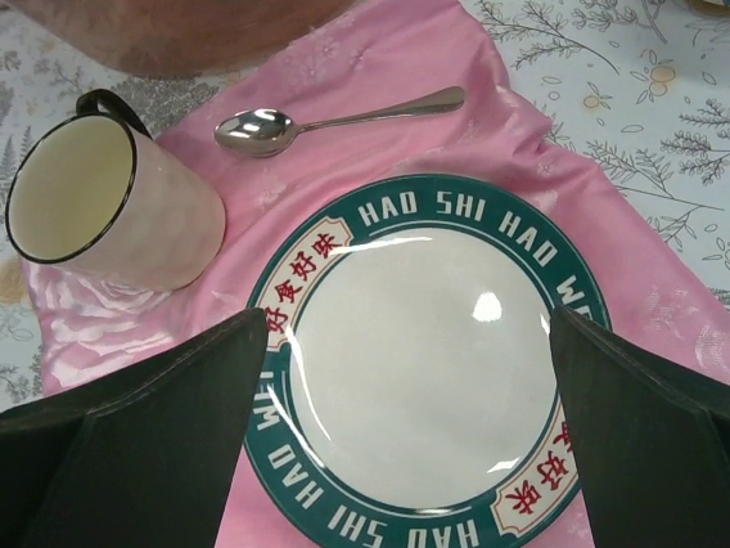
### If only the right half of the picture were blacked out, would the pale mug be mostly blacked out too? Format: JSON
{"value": "no"}

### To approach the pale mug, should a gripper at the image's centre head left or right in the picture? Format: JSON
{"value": "left"}

